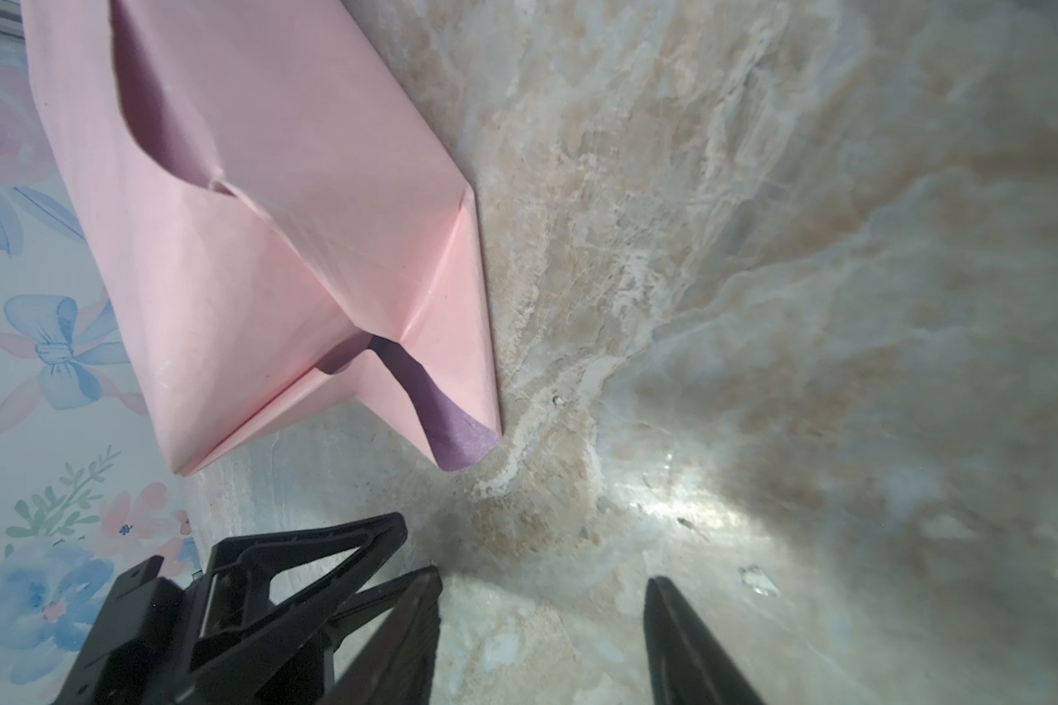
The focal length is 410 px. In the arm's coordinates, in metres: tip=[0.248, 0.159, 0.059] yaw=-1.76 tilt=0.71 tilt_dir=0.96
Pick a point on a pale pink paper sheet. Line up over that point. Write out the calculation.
Pale pink paper sheet: at (269, 191)
Where the gripper would land: (630, 507)
Error right in the picture ≈ -0.070 m
Error up in the picture ≈ 0.087 m
Picture right, in the arm's axes = (cos(yaw), sin(yaw)) = (cos(-1.76), sin(-1.76)) = (-0.188, -0.982)
Picture up, in the arm's axes = (-sin(yaw), cos(yaw)) = (0.982, -0.188)
Move = error right * picture right + error up * picture up = -0.070 * (-0.188, -0.982) + 0.087 * (0.982, -0.188) = (0.099, 0.052) m
Target = tip + move = (0.248, 0.159) + (0.099, 0.052) = (0.347, 0.211) m
Distance to move = sqrt(0.099^2 + 0.052^2) = 0.112 m
Already lined up (within 0.02 m)? 0.112 >= 0.02, so no
